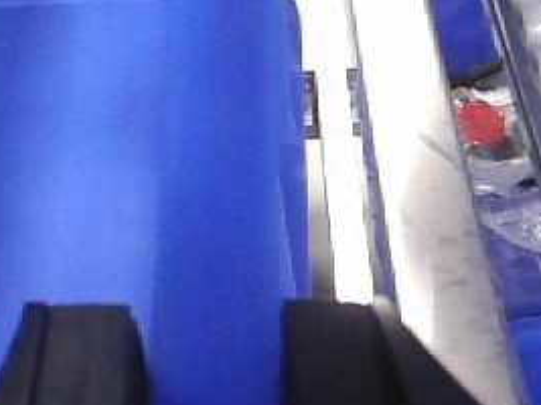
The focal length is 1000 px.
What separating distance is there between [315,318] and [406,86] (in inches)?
14.45

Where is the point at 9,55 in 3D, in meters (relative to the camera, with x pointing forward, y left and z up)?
(0.333, 0.089, 0.050)

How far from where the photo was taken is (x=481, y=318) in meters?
0.378

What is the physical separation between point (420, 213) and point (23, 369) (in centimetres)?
33.0

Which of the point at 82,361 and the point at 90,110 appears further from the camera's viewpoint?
the point at 90,110

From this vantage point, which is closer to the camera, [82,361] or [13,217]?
[82,361]

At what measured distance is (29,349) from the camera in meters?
0.097

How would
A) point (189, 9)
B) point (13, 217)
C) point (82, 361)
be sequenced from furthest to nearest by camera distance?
point (13, 217) → point (189, 9) → point (82, 361)

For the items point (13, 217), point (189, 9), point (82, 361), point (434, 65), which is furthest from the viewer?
point (434, 65)

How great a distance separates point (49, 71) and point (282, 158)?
205 millimetres

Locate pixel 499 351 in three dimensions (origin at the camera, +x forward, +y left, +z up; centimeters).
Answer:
(36.9, -8.0, -5.2)

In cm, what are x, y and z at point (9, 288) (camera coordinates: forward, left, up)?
(29.7, 7.8, -2.6)

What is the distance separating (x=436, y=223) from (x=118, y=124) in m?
0.146

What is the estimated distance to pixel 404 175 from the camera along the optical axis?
0.427 metres

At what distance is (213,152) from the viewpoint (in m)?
0.125

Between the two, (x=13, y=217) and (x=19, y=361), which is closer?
(x=19, y=361)

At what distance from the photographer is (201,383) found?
0.098m

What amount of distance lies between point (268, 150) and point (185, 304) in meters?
0.032

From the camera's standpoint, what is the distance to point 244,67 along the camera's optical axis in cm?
13.5

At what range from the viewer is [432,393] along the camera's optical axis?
3.63 inches

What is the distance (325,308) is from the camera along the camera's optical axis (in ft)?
0.351

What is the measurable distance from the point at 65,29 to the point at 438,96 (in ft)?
0.623

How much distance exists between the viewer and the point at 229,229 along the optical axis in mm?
116
